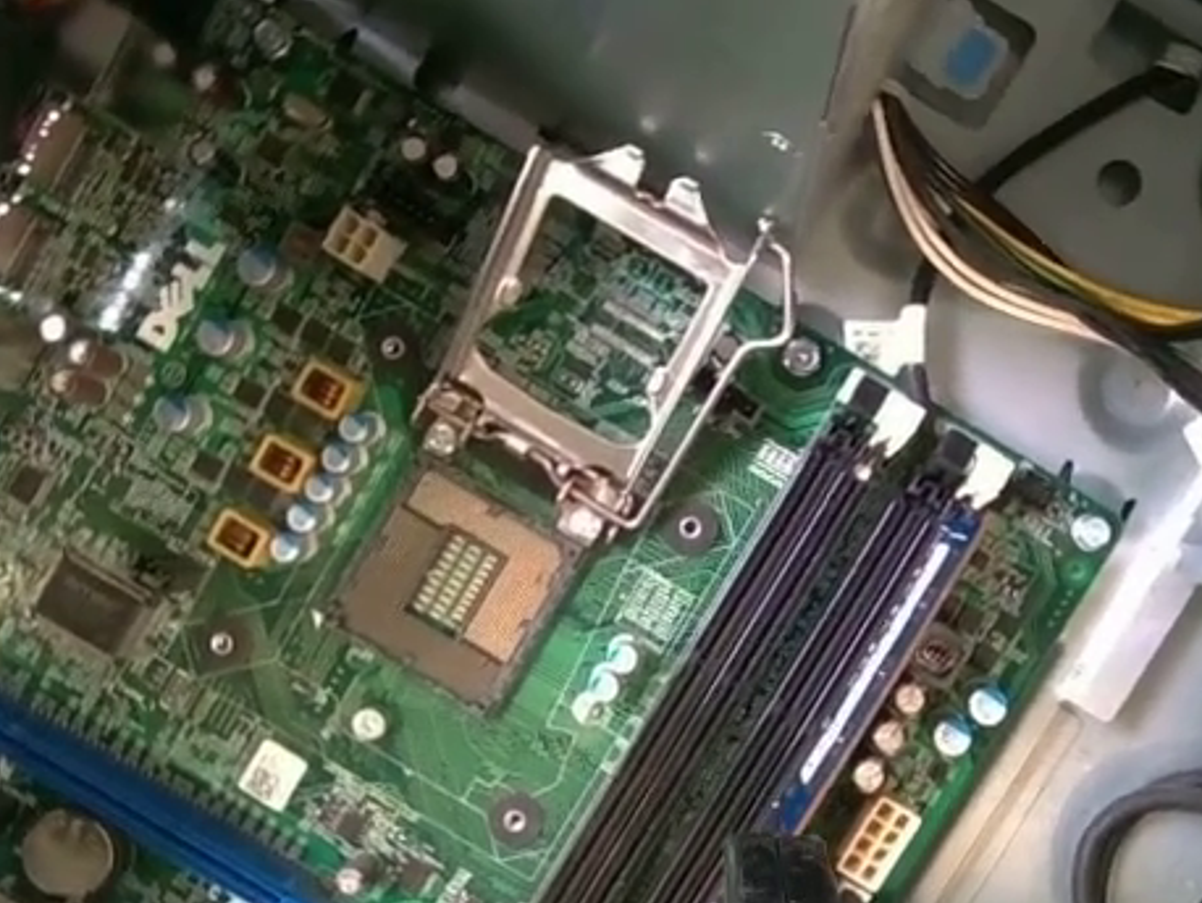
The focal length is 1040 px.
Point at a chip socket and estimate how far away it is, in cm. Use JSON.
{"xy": [457, 581], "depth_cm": 22.5}
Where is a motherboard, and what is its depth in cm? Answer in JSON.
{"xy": [290, 691], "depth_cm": 22.7}
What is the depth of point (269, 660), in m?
0.227
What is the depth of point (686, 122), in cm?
16.8
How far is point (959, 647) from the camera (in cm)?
21.7
